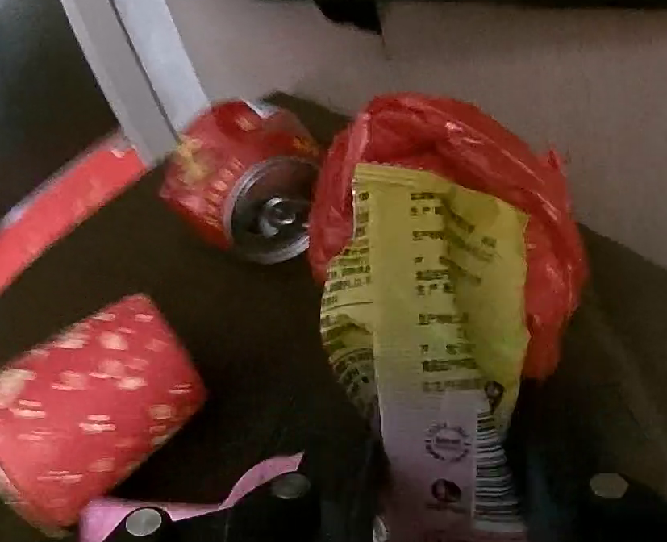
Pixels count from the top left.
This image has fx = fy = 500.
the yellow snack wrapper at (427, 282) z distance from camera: 8.9 cm
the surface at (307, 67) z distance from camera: 33.8 cm
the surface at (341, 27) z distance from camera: 26.8 cm
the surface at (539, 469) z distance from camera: 7.7 cm
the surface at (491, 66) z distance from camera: 18.7 cm
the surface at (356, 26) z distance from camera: 24.7 cm
